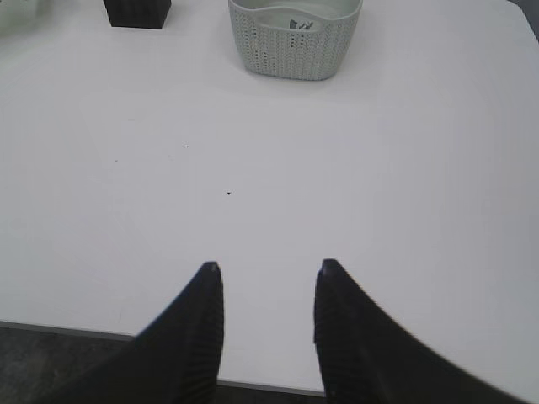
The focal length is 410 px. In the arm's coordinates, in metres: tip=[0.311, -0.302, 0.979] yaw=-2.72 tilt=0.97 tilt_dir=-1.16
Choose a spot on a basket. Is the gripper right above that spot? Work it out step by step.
Basket: pixel (294, 47)
Spot straight below the gripper: (256, 374)
Error right in the image ~ 0.042 m
Error up in the image ~ 0.336 m
Image right, in the arm's axes = (cos(yaw), sin(yaw)) = (cos(-2.72), sin(-2.72)) = (-0.912, -0.409)
Image up, in the arm's axes = (-sin(yaw), cos(yaw)) = (0.409, -0.912)
Move = error right * image right + error up * image up = 0.042 * (-0.912, -0.409) + 0.336 * (0.409, -0.912) = (0.099, -0.324) m
Goal = tip + move = (0.311, -0.302) + (0.099, -0.324) = (0.410, -0.626) m
Distance to move = sqrt(0.099**2 + (-0.324)**2) = 0.339 m
Lined up (within 0.02 m)? 0.339 >= 0.02, so no
